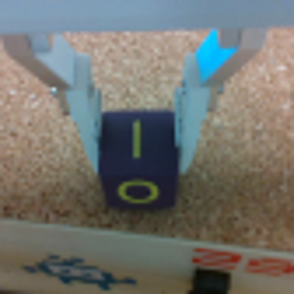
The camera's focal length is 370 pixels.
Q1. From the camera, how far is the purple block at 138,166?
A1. That's 0.172 m.

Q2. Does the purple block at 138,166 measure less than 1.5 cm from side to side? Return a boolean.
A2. false

